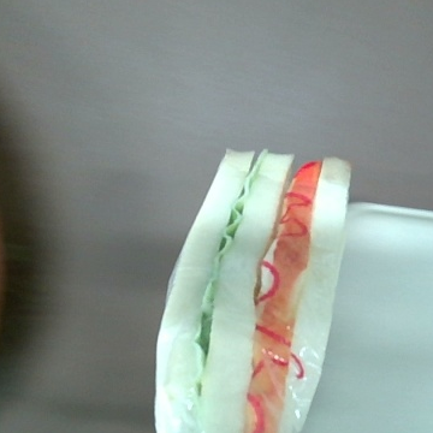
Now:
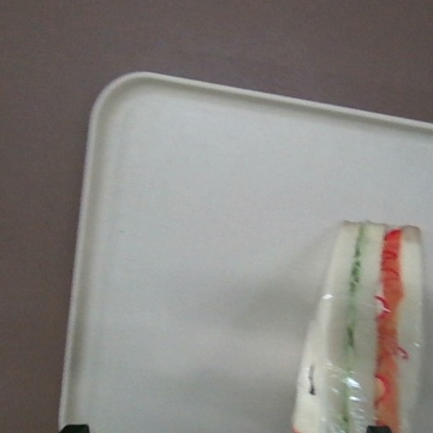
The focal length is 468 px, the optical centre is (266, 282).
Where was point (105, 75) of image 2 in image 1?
hidden
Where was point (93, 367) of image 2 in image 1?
out of view
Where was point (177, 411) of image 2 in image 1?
out of view
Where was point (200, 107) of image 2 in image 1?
[409, 226]
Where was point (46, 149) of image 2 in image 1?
hidden
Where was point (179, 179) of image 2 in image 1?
[385, 302]
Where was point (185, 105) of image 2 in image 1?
[393, 224]
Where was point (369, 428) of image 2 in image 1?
on the gripper
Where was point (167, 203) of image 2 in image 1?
[371, 327]
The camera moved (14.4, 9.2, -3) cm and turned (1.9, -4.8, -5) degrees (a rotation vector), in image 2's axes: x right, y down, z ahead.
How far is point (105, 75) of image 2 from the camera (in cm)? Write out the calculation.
In image 1: hidden, so can't triangulate
Estimated depth ≈ 28.8 cm
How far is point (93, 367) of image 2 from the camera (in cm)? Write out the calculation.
In image 1: out of view, so can't triangulate
Estimated depth ≈ 32.3 cm
